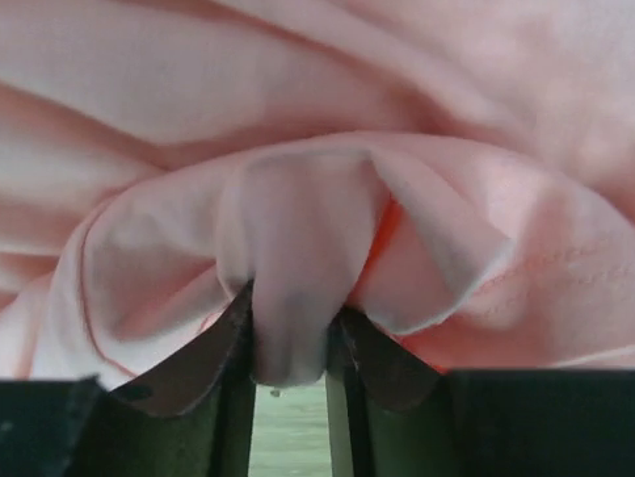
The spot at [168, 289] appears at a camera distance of 150 mm.
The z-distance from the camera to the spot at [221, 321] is 113 mm.
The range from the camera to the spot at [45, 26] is 111 mm.
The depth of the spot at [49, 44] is 113 mm.
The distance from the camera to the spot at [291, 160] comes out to 127 mm.
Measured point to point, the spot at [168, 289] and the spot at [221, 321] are 43 mm apart.
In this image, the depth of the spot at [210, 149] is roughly 135 mm.
